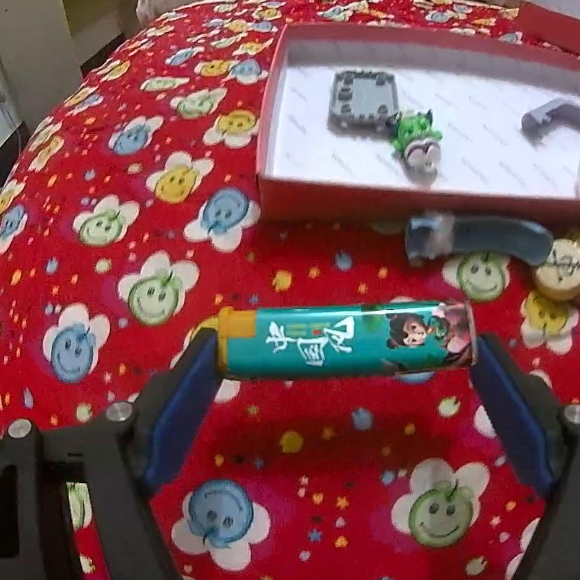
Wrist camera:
Input: Set the gripper width for the teal tube: how wide is it (centimetres)? Round it.
Output: 2 cm
Input: Given the red bedspread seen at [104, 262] and the teal tube, return the one farther from the camera.
Output: the red bedspread
